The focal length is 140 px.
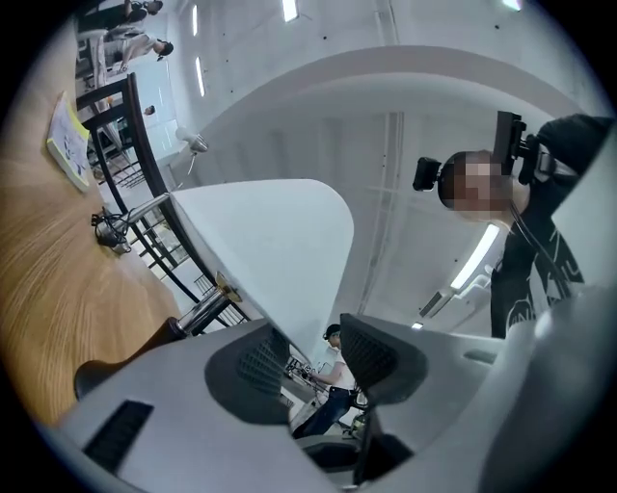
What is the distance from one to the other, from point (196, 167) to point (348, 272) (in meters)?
7.064

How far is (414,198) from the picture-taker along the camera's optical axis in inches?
76.39

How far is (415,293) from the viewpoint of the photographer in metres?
2.856

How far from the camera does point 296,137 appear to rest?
2.506m

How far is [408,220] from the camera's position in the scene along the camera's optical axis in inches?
85.90

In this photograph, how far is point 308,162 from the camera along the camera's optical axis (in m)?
2.752

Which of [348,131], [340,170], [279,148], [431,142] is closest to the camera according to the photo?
[431,142]

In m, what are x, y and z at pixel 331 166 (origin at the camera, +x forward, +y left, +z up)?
(2.513, -0.391, 1.482)

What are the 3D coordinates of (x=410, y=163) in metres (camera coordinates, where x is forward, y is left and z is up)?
(1.658, -1.407, 1.159)

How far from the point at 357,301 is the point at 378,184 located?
3.654 m

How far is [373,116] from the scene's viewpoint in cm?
156.4

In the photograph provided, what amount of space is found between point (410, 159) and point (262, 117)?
119.07 inches

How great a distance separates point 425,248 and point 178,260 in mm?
10152

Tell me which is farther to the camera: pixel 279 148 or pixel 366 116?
pixel 279 148

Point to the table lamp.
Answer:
[281,241]

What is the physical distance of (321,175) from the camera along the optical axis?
9.067 ft

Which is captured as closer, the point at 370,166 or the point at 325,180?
the point at 370,166

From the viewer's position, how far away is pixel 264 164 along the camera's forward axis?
11.175ft
